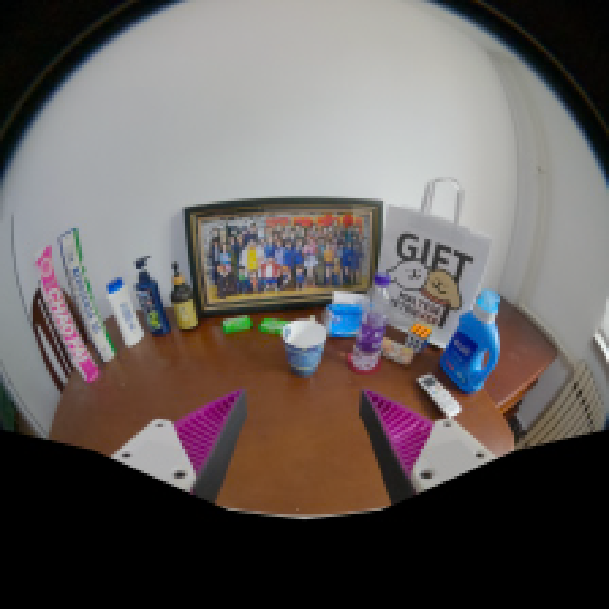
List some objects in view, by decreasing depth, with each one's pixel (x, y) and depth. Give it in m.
- framed group photo: [254, 254]; 0.677 m
- green small box: [270, 324]; 0.652 m
- blue tissue pack: [343, 319]; 0.646 m
- green small box: [232, 324]; 0.644 m
- brown bottle: [186, 316]; 0.612 m
- blue and white cup: [303, 341]; 0.535 m
- white gift bag: [436, 267]; 0.535 m
- dark blue pump bottle: [148, 292]; 0.533 m
- white bottle: [118, 294]; 0.487 m
- white remote control: [430, 384]; 0.475 m
- purple plastic bottle: [373, 322]; 0.462 m
- blue detergent bottle: [471, 354]; 0.432 m

